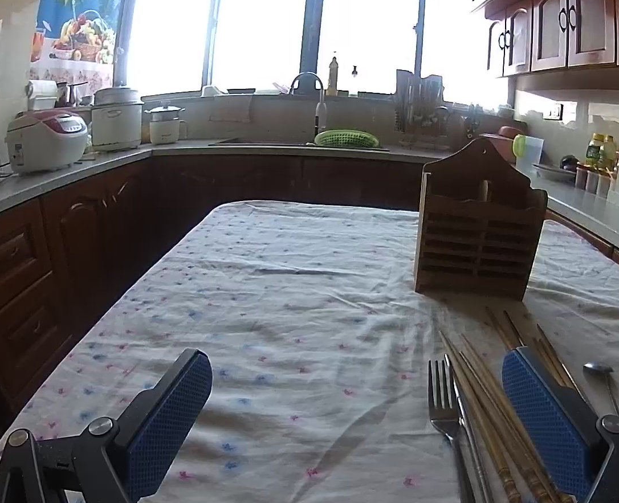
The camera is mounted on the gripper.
- closer to camera (the point at (x=237, y=237) vs the point at (x=474, y=178)): point at (x=474, y=178)
- closer to camera (the point at (x=577, y=12) vs the point at (x=256, y=365)): point at (x=256, y=365)
- closer to camera (the point at (x=309, y=437) vs the point at (x=541, y=118)): point at (x=309, y=437)
